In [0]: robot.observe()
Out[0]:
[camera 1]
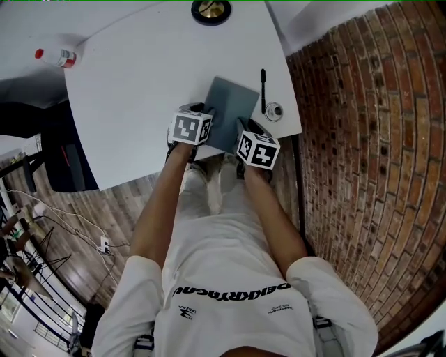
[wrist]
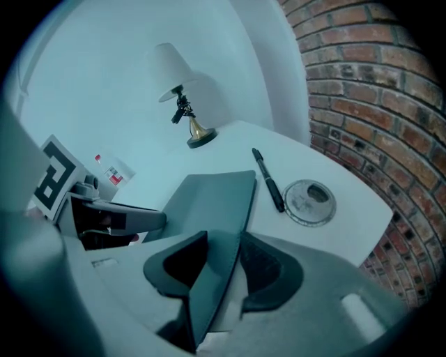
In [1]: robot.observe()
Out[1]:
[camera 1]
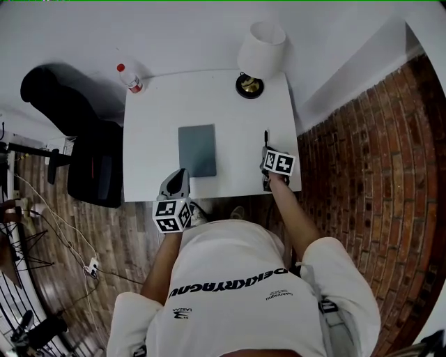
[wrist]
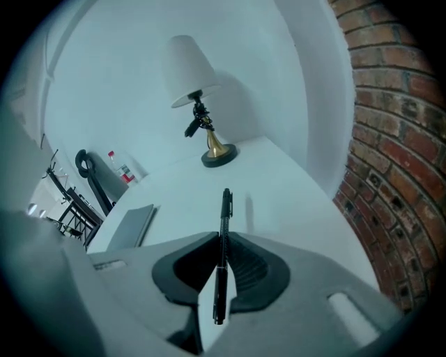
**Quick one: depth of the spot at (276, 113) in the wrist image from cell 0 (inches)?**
14.4 inches

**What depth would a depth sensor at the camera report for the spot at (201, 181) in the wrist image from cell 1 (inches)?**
11.7 inches

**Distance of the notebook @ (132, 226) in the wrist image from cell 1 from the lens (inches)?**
8.6 inches

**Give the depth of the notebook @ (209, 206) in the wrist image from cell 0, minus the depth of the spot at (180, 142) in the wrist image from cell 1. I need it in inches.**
-12.4 inches

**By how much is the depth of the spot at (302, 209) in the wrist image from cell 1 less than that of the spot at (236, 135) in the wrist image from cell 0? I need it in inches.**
7.5 inches

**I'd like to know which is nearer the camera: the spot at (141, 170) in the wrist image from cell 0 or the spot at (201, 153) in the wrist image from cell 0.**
the spot at (201, 153) in the wrist image from cell 0

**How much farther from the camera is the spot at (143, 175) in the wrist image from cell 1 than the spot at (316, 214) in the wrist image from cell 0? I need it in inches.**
18.9 inches

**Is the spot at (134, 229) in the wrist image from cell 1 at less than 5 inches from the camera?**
no

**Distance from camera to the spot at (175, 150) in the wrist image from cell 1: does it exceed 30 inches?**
no

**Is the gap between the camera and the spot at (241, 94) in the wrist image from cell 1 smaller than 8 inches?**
no

